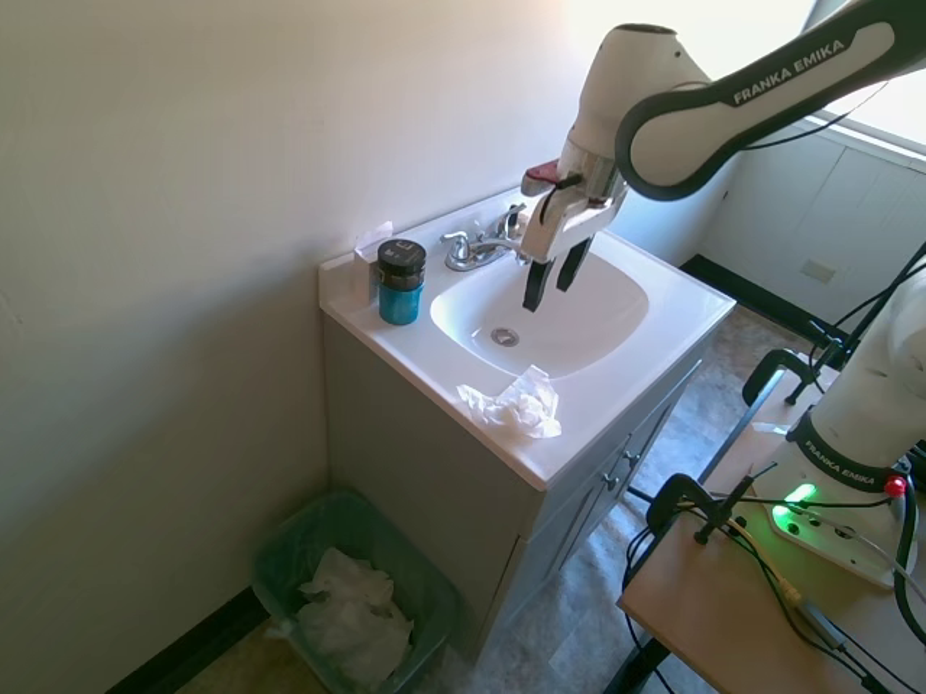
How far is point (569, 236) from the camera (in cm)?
70.5
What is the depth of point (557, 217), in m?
0.650
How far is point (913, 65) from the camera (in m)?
0.461
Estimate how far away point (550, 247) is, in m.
0.677
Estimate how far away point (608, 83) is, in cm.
60.7
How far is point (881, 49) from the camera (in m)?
0.448
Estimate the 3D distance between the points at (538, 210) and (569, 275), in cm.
18.7
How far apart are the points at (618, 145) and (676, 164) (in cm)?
6.6
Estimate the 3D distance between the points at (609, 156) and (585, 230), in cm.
11.3
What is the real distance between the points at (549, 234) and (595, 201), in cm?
8.4
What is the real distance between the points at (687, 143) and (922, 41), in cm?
17.5
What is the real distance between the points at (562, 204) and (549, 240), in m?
0.043
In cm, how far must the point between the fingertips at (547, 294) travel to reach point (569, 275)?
4.5
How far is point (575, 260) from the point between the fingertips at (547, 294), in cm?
6.0
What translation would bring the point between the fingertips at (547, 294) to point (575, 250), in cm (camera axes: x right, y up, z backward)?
3.7, 6.0, 0.9
